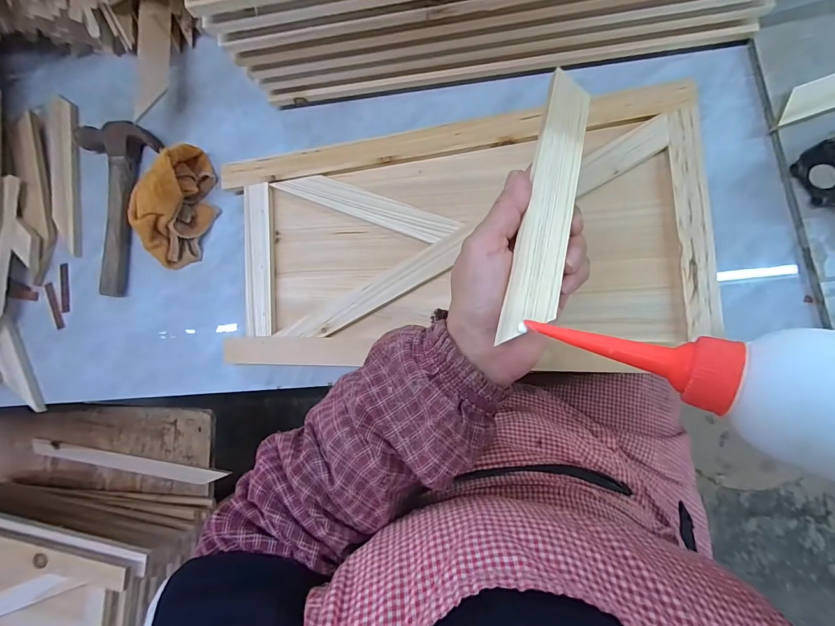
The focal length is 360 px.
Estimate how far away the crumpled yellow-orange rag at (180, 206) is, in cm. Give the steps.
Edges: (174, 145), (173, 269)
True size across the line of sight ≈ 12.9 cm
Apparent size = √((174 − 173)² + (269 − 145)²) = 124 px
Depth = focal length × true size / apparent size = 360 × 12.9 / 124 = 37.5 cm
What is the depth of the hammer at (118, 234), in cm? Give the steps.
Edges: (94, 126), (121, 297)
True size across the line of sight ≈ 19.0 cm
Apparent size = √((121 − 94)² + (297 − 126)²) = 173 px
Depth = focal length × true size / apparent size = 360 × 19.0 / 173 = 39.5 cm
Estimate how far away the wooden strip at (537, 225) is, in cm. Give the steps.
Edges: (563, 71), (505, 342)
True size across the line of sight ≈ 16.5 cm
Apparent size = √((563 − 505)² + (342 − 71)²) = 277 px
Depth = focal length × true size / apparent size = 360 × 16.5 / 277 = 21.4 cm
